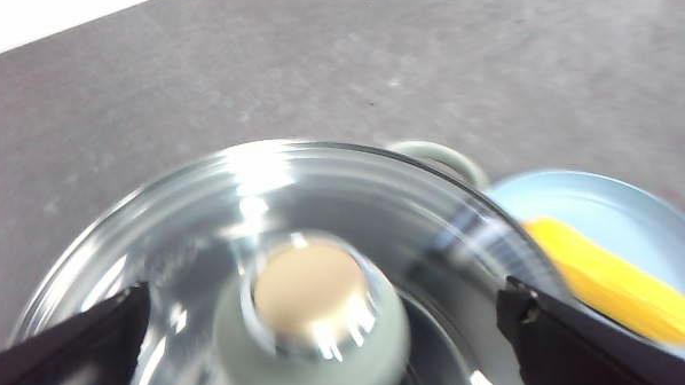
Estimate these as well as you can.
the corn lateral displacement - 19.3 cm to the right.
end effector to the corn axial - 20.0 cm.
